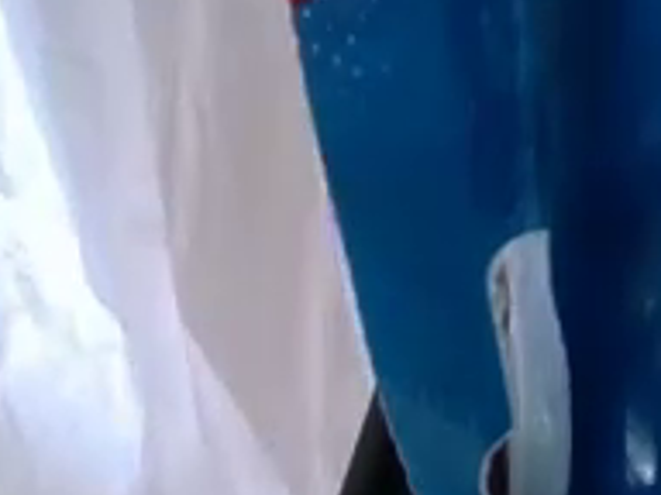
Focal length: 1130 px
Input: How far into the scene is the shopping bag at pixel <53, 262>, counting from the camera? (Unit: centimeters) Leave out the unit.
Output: 18.2
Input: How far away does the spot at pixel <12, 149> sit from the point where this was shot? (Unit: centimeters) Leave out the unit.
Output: 17.4
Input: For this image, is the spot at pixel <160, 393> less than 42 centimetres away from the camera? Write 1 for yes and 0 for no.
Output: 1
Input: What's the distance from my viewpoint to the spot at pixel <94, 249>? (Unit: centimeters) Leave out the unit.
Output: 18.2
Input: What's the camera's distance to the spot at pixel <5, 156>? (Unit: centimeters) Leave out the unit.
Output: 17.4
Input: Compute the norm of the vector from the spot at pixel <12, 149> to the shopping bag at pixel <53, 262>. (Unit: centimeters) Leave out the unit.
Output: 1.9
